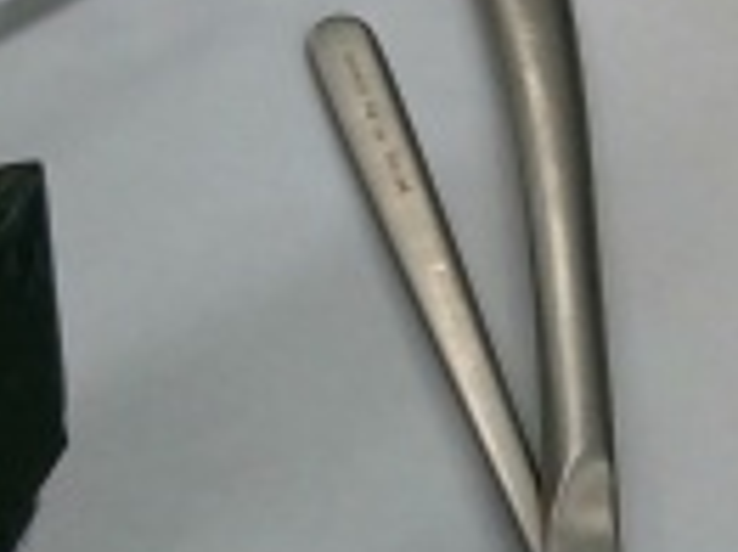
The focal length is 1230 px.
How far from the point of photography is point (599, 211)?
213 mm

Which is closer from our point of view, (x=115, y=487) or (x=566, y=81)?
(x=115, y=487)

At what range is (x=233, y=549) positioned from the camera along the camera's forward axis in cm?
18.9

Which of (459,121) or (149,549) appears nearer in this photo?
(149,549)

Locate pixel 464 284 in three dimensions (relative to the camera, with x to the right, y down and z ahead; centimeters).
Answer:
(1.6, 0.1, 20.3)

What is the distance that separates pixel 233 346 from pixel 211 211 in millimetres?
24

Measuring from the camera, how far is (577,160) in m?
0.21

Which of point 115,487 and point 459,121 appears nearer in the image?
point 115,487

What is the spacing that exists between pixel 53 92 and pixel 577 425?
0.11m

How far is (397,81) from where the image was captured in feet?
0.72

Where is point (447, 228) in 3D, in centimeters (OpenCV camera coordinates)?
(1.4, -0.8, 20.7)

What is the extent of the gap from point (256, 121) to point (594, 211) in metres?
0.06

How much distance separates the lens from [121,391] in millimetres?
197

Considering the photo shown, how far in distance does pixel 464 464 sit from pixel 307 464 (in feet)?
0.08

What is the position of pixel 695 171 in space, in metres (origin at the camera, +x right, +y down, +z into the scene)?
(0.059, -0.019, 0.217)

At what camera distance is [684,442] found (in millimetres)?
199

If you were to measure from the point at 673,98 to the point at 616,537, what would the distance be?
8.2 cm

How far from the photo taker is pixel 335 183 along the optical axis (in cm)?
21.2

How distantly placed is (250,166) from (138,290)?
2.9 cm

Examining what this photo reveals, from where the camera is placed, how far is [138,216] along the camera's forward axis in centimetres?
20.7

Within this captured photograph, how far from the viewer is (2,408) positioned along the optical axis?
0.09m
